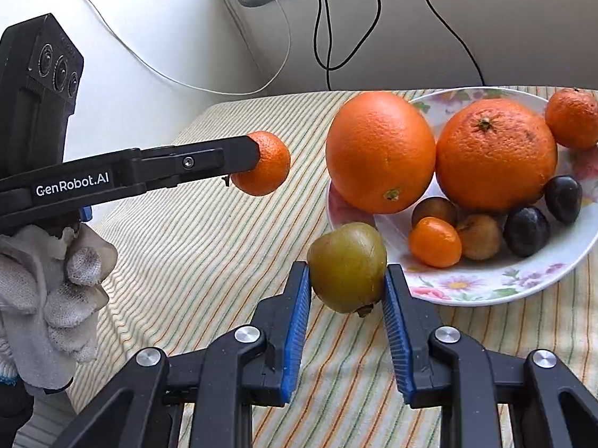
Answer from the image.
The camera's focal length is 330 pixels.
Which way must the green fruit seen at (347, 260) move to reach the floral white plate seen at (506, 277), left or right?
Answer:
right
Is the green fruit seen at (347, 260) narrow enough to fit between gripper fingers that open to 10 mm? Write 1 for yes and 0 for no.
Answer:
0
